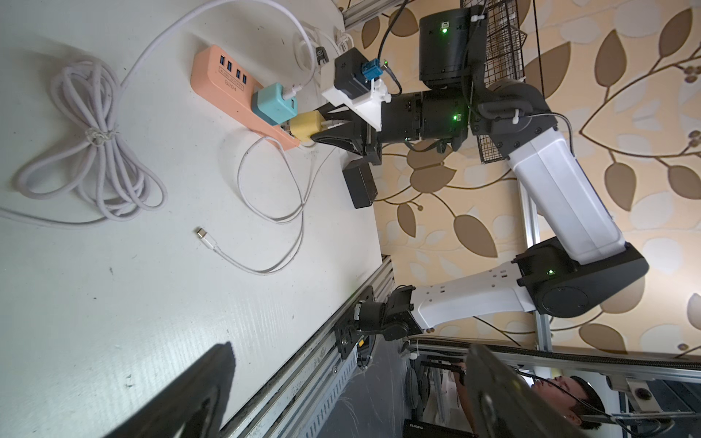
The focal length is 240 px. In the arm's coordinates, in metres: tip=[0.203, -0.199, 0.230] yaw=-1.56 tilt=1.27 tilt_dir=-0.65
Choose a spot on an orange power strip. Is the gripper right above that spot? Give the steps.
Orange power strip: pixel (220, 81)
Spot straight below the gripper: (95, 342)
Gap right in the image ≈ 0.020 m
Gap up in the image ≈ 0.253 m
Image right, in the arm's axes = (cos(yaw), sin(yaw)) = (cos(-1.56), sin(-1.56)) = (0.011, -1.000)
Image up, in the arm's axes = (-sin(yaw), cos(yaw)) = (1.000, 0.011)
Move = gap right × image right + gap up × image up = 0.020 × (0.011, -1.000) + 0.253 × (1.000, 0.011) = (0.253, -0.017) m
New position = tip + move = (0.203, -0.199) + (0.253, -0.017) = (0.456, -0.216) m
Distance to move = √(0.253² + (-0.017)²) = 0.254 m
Lined up (within 0.02 m)? 0.254 ≥ 0.02, so no
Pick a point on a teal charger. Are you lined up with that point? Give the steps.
Teal charger: pixel (276, 110)
Spot straight below the gripper: (95, 342)
Gap right in the image ≈ 0.079 m
Gap up in the image ≈ 0.251 m
Image right, in the arm's axes = (cos(yaw), sin(yaw)) = (cos(-1.56), sin(-1.56)) = (0.011, -1.000)
Image up, in the arm's axes = (-sin(yaw), cos(yaw)) = (1.000, 0.011)
Move = gap right × image right + gap up × image up = 0.079 × (0.011, -1.000) + 0.251 × (1.000, 0.011) = (0.252, -0.076) m
New position = tip + move = (0.203, -0.199) + (0.252, -0.076) = (0.455, -0.275) m
Distance to move = √(0.252² + (-0.076)²) = 0.263 m
Lined up (within 0.02 m)? 0.263 ≥ 0.02, so no
